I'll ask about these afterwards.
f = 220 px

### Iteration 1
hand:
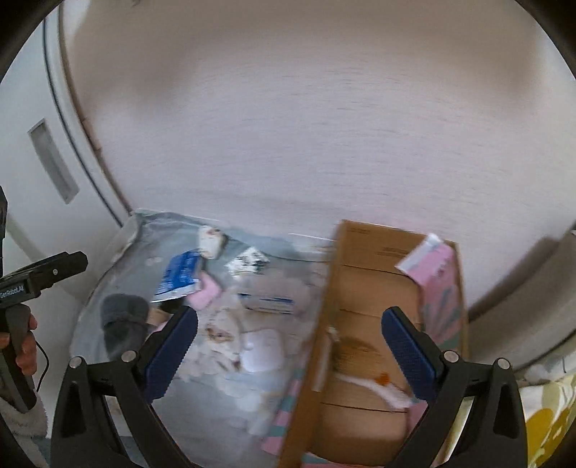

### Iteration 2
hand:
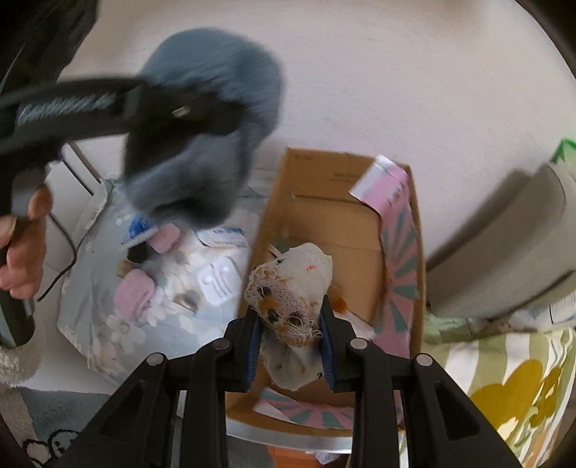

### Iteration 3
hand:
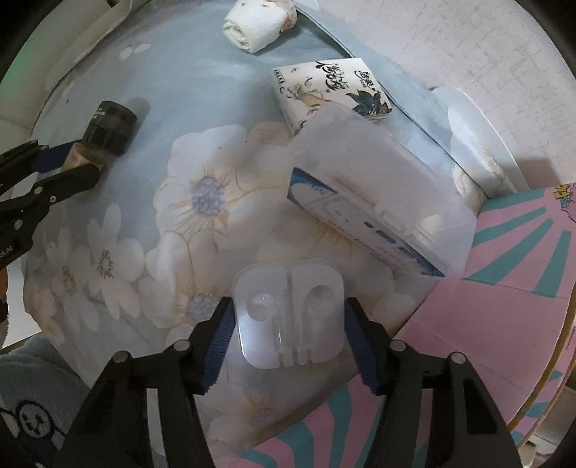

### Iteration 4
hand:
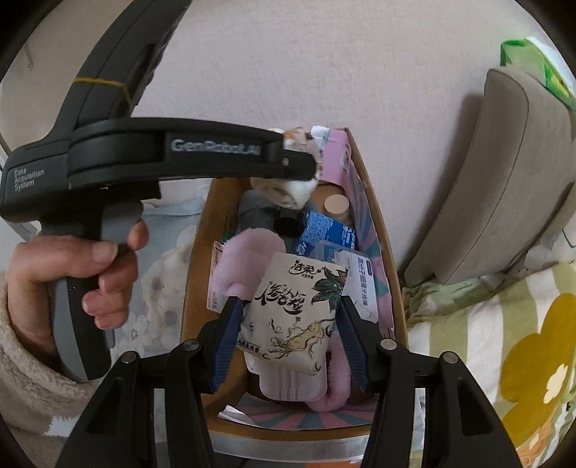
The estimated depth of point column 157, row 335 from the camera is 25 centimeters.
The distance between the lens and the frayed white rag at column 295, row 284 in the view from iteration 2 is 10 centimeters.
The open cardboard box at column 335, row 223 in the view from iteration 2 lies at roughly 33 centimeters from the camera.
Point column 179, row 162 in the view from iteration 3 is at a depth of 12 centimeters.
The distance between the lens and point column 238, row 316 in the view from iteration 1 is 31 centimeters.
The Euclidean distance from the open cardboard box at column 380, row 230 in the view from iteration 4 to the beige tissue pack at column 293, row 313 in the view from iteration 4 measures 11 centimeters.
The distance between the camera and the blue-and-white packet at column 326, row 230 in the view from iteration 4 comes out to 22 centimeters.
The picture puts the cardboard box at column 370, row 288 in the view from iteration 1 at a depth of 32 centimeters.
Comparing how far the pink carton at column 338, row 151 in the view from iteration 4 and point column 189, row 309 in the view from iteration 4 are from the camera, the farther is the pink carton at column 338, row 151 in the view from iteration 4.
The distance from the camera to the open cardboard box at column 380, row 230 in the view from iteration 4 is 17 centimeters.
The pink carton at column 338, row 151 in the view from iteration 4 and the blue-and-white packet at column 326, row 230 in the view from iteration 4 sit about 10 centimeters from each other.
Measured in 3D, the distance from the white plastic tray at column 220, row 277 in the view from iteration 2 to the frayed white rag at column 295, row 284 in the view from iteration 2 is 24 centimeters.
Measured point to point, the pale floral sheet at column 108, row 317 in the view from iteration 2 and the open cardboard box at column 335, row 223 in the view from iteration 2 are 42 centimeters apart.
